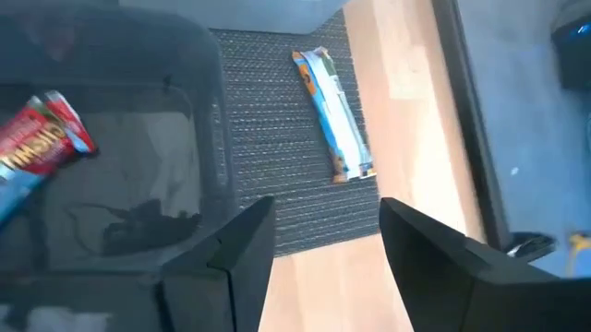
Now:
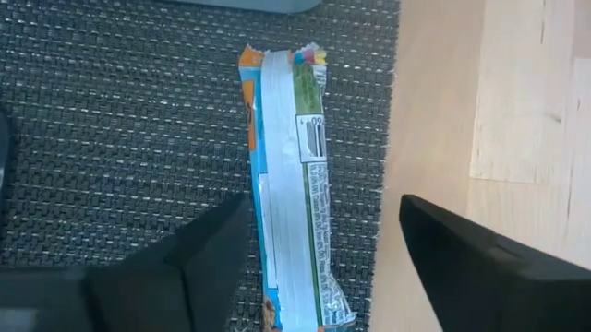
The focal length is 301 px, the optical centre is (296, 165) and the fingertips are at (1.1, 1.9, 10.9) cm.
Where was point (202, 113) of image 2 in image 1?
[278, 84]
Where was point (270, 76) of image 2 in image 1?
[312, 60]
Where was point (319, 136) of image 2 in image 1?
[339, 84]
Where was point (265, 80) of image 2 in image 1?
[311, 62]
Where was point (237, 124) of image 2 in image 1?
[295, 87]
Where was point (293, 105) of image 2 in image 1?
[326, 72]
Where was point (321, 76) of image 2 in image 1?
[330, 59]
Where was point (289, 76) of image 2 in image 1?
[320, 59]
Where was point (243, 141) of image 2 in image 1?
[300, 94]
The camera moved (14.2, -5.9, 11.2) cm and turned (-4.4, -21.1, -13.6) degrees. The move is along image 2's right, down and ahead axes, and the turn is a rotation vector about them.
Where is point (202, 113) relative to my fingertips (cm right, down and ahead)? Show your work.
Match in image 1: (278, 84)
Lens distortion: small
Corrected for the turn = (278, 84) rotated by (4.4, 21.1, 13.6) degrees = (417, 65)
Shift in x = 417 - 202 = 215 px
Pixels from centre = 417 - 296 = 121 px
Depth = (focal length × move right - pixels from centre × move ahead) / shift = (301 × 14.2 - 121 × 11.2) / 215 = (4274.2 - 1355.2) / 215 = 2919 / 215 = 13.6 cm
Right of the camera = (x - centre x) × depth / focal length = (202 - 296) × 13.6 / 301 = -4.2 cm
Down from the camera = (y - centre y) × depth / focal length = (113 - 165) × 13.6 / 301 = -2.3 cm
Offset = (right, down, depth) - fingertips = (-4.2, -2.3, 13.6) - (1.1, 1.9, 10.9) = (-5.3, -4.2, 2.7) cm
Between the fingers? no
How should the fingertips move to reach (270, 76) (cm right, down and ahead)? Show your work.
Match in image 1: (312, 60)
Lens distortion: small
Corrected for the turn = (312, 60) rotated by (4.4, 21.1, 13.6) degrees = (465, 42)
Shift in x = 465 - 270 = 195 px
Pixels from centre = 465 - 296 = 169 px
Depth = (focal length × move right - pixels from centre × move ahead) / shift = (301 × 14.2 - 169 × 11.2) / 195 = (4274.2 - 1892.8) / 195 = 2381.4 / 195 = 12.2 cm
Right of the camera = (x - centre x) × depth / focal length = (270 - 296) × 12.2 / 301 = -1.1 cm
Down from the camera = (y - centre y) × depth / focal length = (76 - 165) × 12.2 / 301 = -3.6 cm
Offset = (right, down, depth) - fingertips = (-1.1, -3.6, 12.2) - (1.1, 1.9, 10.9) = (-2.2, -5.5, 1.3) cm
Between the fingers? no
